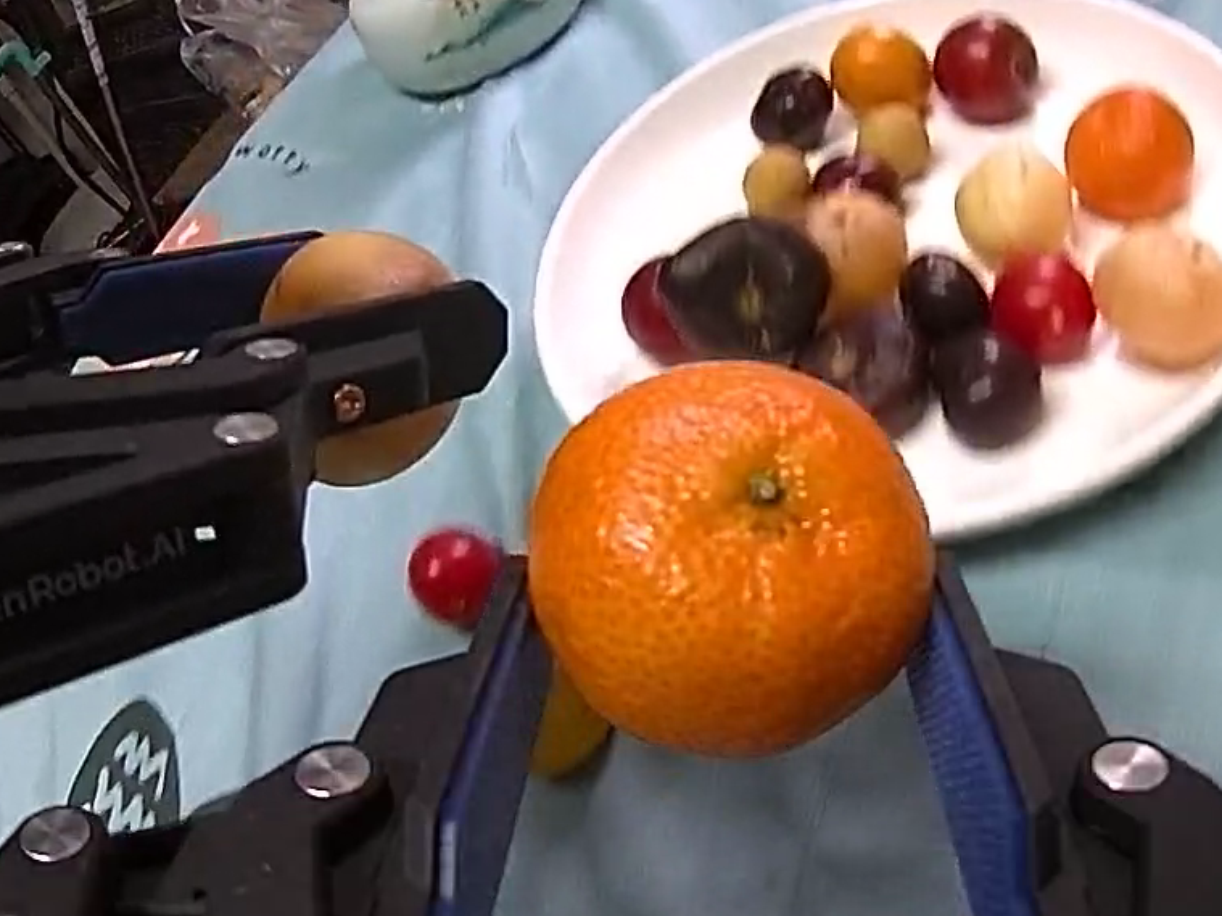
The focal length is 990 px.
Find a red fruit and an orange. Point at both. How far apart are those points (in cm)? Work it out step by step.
Red fruit: pixel (1039, 300), depth ≈ 26.5 cm
Orange: pixel (726, 540), depth ≈ 9.3 cm
Difference in the image plane ≈ 8.9 cm
Depth difference = 26.5 − 9.3 = 17.2 cm
Distance = √(difference in the image plane² + depth difference²) = √(8.9² + 17.2²) = 19.4 cm
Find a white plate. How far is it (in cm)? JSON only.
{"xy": [664, 176], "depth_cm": 38.2}
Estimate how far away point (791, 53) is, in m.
0.397
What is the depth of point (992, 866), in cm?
7.2
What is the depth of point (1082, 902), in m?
0.063
